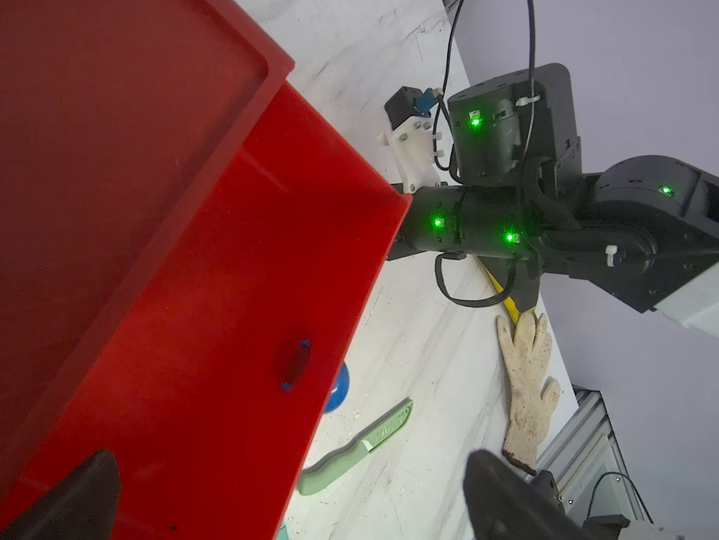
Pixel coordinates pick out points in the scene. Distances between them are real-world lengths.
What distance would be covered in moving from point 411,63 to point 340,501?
1.848 ft

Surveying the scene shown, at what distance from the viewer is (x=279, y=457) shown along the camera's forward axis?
0.133 metres

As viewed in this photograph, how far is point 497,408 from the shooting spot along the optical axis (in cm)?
55.1

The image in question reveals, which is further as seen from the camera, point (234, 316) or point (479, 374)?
point (479, 374)

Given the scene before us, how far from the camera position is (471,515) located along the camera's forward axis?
10.1cm

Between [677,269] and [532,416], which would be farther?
[532,416]

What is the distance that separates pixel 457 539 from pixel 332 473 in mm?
208

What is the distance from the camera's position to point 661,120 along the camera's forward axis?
0.554 m

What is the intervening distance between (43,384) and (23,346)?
0.011 metres

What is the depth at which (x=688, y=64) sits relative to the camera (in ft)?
1.720

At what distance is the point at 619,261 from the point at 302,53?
385 millimetres

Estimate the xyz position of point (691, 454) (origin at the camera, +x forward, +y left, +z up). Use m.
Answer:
(0.656, -0.510, -0.273)

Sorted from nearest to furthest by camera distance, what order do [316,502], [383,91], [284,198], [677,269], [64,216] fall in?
[64,216] < [284,198] < [677,269] < [316,502] < [383,91]

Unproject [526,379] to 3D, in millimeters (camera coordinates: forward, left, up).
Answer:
(588, -245, -155)

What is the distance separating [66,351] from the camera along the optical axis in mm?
83

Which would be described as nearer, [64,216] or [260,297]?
[64,216]

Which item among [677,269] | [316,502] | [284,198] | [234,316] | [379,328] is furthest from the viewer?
[379,328]

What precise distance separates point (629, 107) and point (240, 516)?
2.220ft

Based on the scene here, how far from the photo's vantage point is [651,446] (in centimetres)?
69.0

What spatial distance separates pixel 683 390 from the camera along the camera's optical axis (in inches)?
24.85

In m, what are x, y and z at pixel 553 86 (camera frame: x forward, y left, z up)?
(0.247, -0.118, 0.108)

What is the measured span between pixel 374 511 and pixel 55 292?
407 mm

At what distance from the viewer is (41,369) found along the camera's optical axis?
0.258ft
